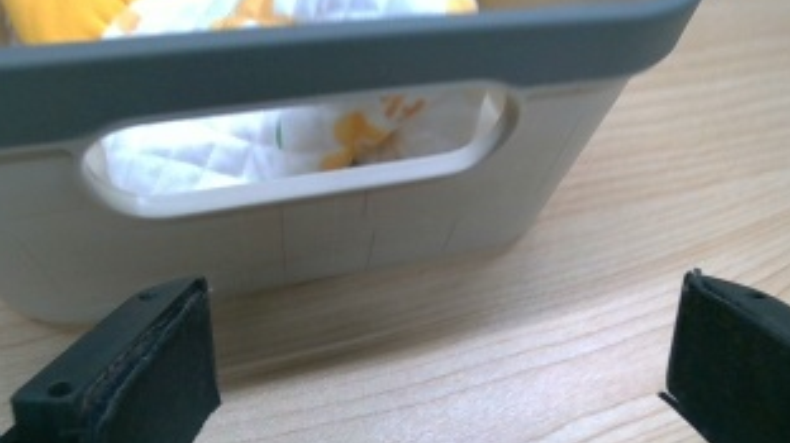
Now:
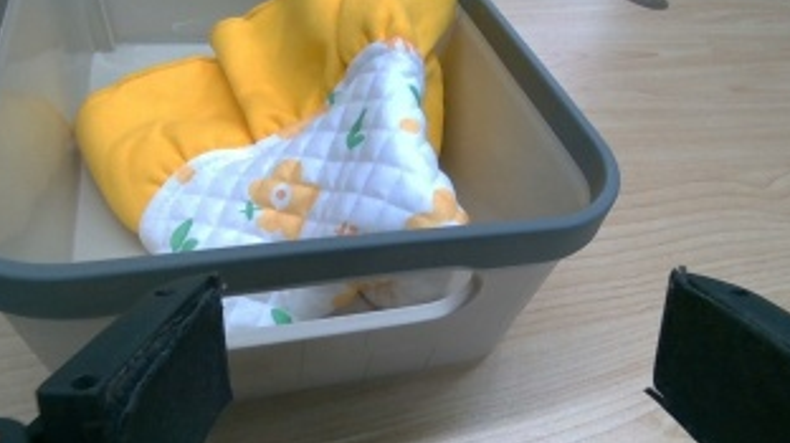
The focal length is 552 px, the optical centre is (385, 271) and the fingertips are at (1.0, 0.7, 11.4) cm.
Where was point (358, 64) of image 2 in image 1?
out of view
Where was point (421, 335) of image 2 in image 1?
[437, 203]
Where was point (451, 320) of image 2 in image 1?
[477, 176]
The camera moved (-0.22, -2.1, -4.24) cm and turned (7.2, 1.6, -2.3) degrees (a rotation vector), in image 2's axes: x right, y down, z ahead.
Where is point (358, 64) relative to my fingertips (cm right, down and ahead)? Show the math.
In image 1: out of view, so can't triangulate
Depth by eye ≈ 20.6 cm
Right of the camera = (x − centre x) × depth / focal length = (358 − 385) × 20.6 / 552 = -1.0 cm
Down from the camera = (y − centre y) × depth / focal length = (64 − 271) × 20.6 / 552 = -7.7 cm
From the fingertips = (right, down, depth) − fingertips = (-1.0, -7.7, 20.6) − (1.0, 0.7, 11.4) = (-2.0, -8.4, 9.2) cm
Is that point where the fingertips would close? no
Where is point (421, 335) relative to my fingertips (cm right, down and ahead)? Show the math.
In image 1: (437, 203)
Lens distortion: small
Without the rotation = (437, 203) rotated by (-7.2, -1.6, 2.3) degrees = (422, 275)
Shift in y = 275 − 335 = -60 px
Pixels from centre = 275 − 271 = 4 px
Depth = (focal length × move down − pixels from centre × move ahead) / shift = (552 × (-2.1) − 4 × (-4.24)) / (-60) = (-1159.2 − (-16.96)) / (-60) = -1142.24 / (-60) = 19.0 cm
Right of the camera = (x − centre x) × depth / focal length = (421 − 385) × 19.0 / 552 = 1.2 cm
Down from the camera = (y − centre y) × depth / focal length = (335 − 271) × 19.0 / 552 = 2.2 cm
From the fingertips = (right, down, depth) − fingertips = (1.2, 2.2, 19.0) − (1.0, 0.7, 11.4) = (0.2, 1.5, 7.6) cm
Is that point where the fingertips would close? no
